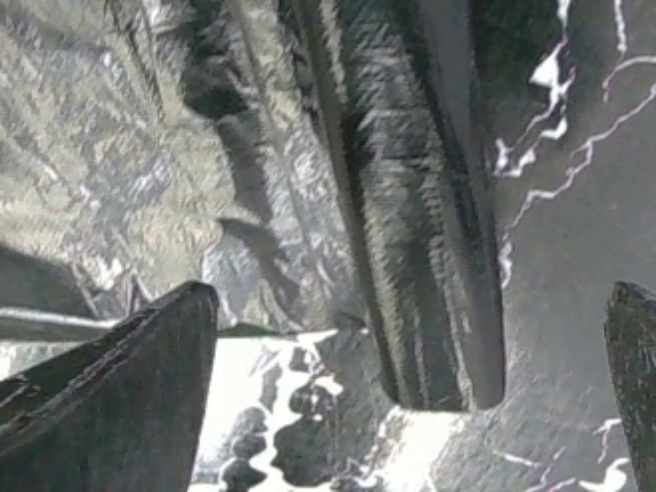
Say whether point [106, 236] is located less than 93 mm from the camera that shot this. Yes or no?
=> no
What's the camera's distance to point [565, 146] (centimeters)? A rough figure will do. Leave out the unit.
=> 16
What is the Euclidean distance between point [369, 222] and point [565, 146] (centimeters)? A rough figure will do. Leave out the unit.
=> 6
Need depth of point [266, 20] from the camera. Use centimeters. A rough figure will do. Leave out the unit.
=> 14
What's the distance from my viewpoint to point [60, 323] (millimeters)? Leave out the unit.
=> 192
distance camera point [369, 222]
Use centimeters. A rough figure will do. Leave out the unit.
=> 13
